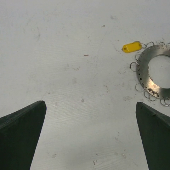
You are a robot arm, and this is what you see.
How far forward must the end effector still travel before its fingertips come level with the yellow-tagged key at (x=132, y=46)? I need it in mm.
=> 238 mm
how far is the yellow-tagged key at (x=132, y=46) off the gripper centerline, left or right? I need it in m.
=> right by 0.094 m
